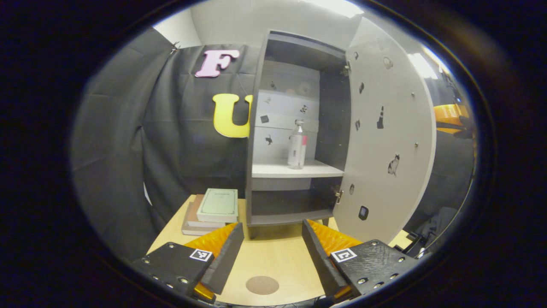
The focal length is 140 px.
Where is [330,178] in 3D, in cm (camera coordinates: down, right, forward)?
(11.9, 27.7, 59.2)

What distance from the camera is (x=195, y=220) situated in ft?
1.527

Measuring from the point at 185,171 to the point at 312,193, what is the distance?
82.5 cm

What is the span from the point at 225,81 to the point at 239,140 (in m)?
0.511

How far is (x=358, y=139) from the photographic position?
0.423 m

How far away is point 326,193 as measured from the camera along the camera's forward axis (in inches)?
24.06

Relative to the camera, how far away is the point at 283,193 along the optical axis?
72.5 centimetres

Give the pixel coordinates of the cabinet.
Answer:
[256,128]

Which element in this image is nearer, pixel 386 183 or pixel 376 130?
pixel 386 183

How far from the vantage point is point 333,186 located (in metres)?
0.564

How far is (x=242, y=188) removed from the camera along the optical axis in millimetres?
912

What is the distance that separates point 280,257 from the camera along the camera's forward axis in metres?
0.395

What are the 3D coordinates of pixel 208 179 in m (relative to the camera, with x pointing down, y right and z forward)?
(0.174, -0.427, 0.838)

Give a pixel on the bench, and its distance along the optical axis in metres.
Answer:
(277, 256), 0.402 metres

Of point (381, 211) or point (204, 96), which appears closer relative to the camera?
point (381, 211)

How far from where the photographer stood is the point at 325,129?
2.204 ft

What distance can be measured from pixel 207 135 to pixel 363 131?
2.766ft

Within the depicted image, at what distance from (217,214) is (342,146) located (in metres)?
0.623

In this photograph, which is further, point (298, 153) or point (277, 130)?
point (277, 130)
